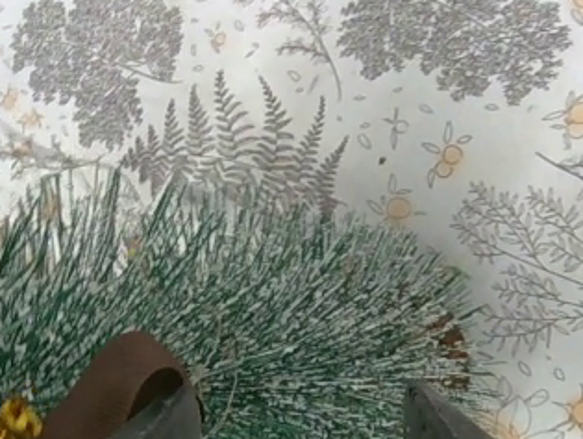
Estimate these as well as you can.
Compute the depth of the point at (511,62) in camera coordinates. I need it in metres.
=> 0.352
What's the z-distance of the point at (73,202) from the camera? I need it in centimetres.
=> 47.5
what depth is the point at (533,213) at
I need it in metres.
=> 0.335
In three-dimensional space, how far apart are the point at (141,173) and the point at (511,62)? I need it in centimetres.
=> 22.8
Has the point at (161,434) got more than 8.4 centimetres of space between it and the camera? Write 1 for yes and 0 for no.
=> 1
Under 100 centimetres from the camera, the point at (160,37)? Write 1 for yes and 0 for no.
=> 1
